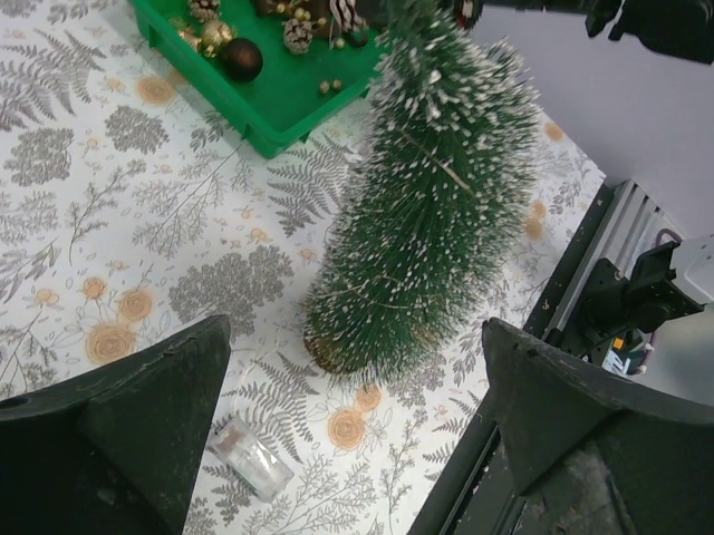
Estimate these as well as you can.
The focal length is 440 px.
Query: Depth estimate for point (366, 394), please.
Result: 46.5 cm
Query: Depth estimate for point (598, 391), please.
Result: 8.3 cm
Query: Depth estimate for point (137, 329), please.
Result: 40.2 cm
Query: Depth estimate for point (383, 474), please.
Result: 44.3 cm
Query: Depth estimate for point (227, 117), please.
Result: 50.5 cm
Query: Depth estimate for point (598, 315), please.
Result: 60.1 cm
